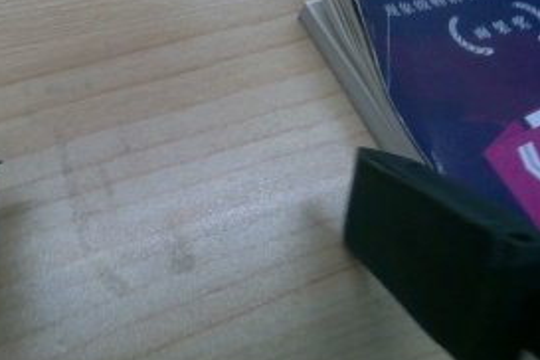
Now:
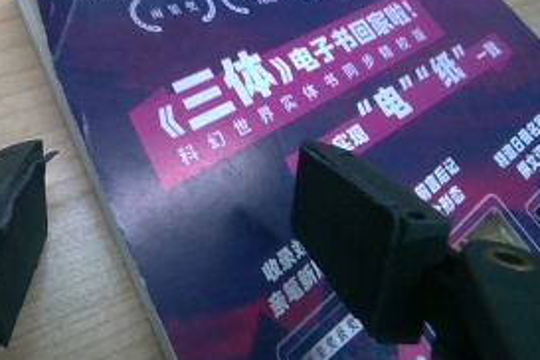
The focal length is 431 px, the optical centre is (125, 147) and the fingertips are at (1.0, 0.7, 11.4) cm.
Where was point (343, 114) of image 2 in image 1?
out of view
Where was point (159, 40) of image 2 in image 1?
[494, 64]
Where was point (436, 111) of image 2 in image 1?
out of view
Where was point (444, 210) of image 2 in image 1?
out of view
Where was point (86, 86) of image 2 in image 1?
[426, 118]
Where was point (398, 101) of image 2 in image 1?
out of view
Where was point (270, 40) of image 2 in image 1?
out of view
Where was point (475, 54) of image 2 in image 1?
out of view
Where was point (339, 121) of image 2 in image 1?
out of view
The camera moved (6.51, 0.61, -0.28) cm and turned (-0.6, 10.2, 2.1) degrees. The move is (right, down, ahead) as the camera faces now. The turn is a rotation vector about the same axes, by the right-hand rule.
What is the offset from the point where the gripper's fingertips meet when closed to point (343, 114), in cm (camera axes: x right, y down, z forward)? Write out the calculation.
Same point in image 1: out of view, so can't triangulate
Depth ≈ 13.2 cm
Right of the camera = (x - centre x) · depth / focal length = (343 - 125) · 13.2 / 431 = 6.7 cm
Down from the camera = (y - centre y) · depth / focal length = (114 - 147) · 13.2 / 431 = -1.0 cm
Offset = (right, down, depth) - fingertips = (6.7, -1.0, 13.2) - (1.0, 0.7, 11.4) = (5.7, -1.7, 1.8) cm
Between the fingers? no
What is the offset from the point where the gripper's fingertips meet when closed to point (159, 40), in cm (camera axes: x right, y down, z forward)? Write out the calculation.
Same point in image 1: (494, 64)
Lens distortion: small
With the camera's turn undone = (494, 64) rotated by (0.6, -10.2, -2.1) degrees = (375, 59)
Disparity in x = 375 - 159 = 216 px
Pixels from centre = 375 - 125 = 250 px
Depth = (focal length · move right - pixels from centre · move ahead) / disparity = (431 · 6.51 - 250 · (-0.28)) / 216 = (2805.81 - (-70)) / 216 = 2875.81 / 216 = 13.3 cm
Right of the camera = (x - centre x) · depth / focal length = (159 - 125) · 13.3 / 431 = 1.0 cm
Down from the camera = (y - centre y) · depth / focal length = (40 - 147) · 13.3 / 431 = -3.3 cm
Offset = (right, down, depth) - fingertips = (1.0, -3.3, 13.3) - (1.0, 0.7, 11.4) = (0.0, -4.0, 1.9) cm
Between the fingers? no
